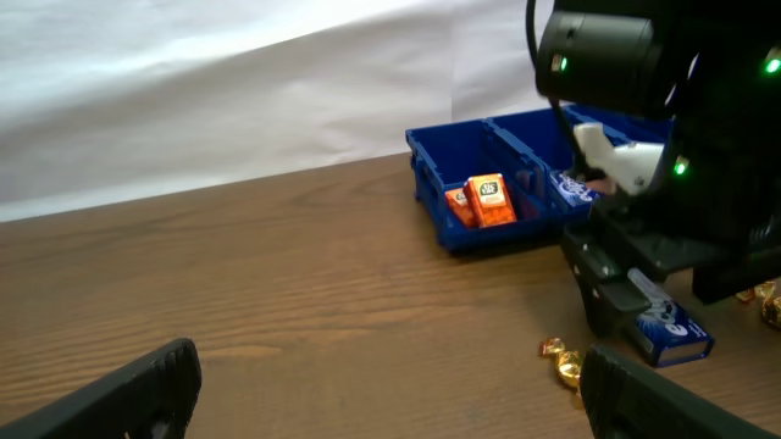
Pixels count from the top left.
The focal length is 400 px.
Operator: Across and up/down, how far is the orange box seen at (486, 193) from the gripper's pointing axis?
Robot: right by 8.4 cm, down by 7.8 cm
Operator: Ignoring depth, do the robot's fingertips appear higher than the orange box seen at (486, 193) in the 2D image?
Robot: no
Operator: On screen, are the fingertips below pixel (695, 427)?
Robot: no
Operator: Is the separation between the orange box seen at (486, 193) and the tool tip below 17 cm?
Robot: no
